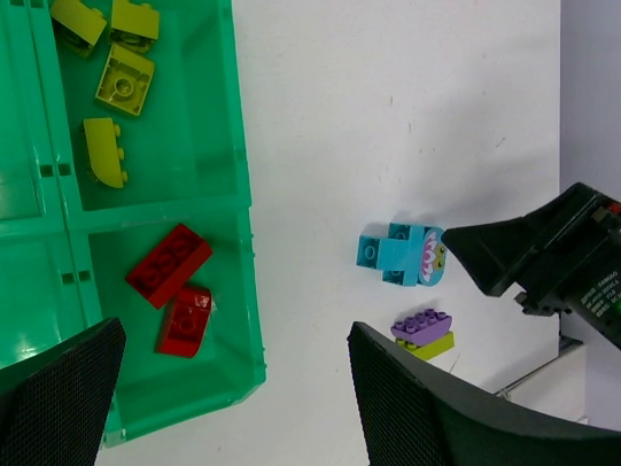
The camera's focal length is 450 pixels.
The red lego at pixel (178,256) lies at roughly 354mm from the camera.
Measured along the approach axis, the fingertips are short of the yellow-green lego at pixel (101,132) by 182mm.
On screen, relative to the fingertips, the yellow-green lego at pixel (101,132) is higher.
